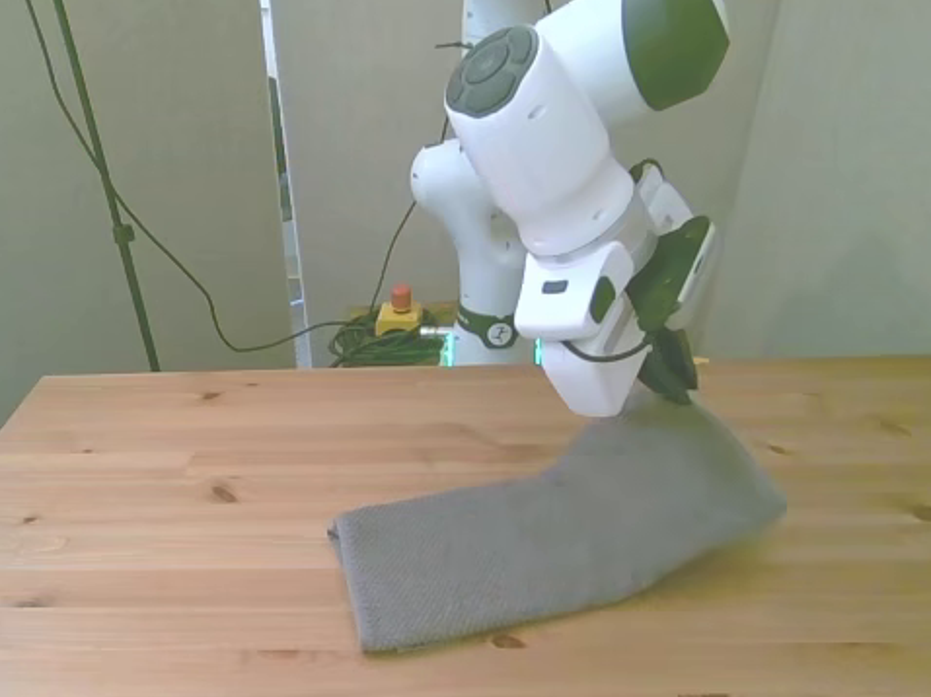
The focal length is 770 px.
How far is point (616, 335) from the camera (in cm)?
58.1
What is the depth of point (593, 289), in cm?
53.2
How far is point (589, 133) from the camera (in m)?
0.49
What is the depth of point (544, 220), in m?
0.53
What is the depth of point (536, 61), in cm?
46.7
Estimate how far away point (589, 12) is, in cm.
52.1
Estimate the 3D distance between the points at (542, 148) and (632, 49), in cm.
10.1
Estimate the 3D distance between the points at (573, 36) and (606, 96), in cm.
4.6
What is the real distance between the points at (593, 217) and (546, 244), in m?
0.04
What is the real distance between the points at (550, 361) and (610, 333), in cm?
5.0
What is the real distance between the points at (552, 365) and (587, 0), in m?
0.25
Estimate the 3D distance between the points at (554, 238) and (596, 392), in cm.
11.6
